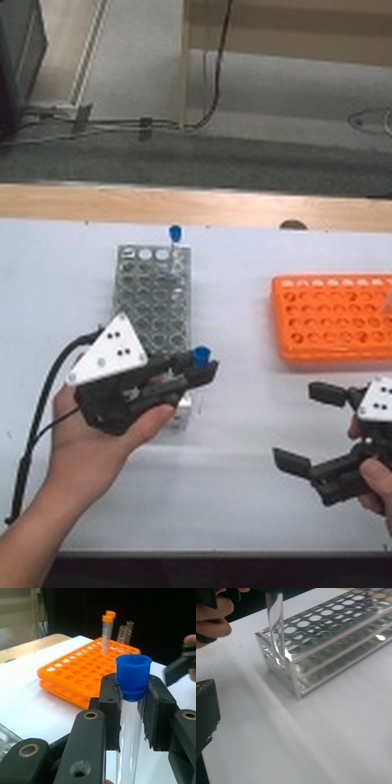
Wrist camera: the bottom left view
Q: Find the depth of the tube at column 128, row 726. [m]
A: 0.101 meters.
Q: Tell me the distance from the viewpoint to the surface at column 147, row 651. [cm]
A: 113.4 centimeters.
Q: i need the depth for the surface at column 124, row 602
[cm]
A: 111.3 centimeters.
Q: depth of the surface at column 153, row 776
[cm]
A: 23.2 centimeters.
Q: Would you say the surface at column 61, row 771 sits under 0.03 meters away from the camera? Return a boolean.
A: False
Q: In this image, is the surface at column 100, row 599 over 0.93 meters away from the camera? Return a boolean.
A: True
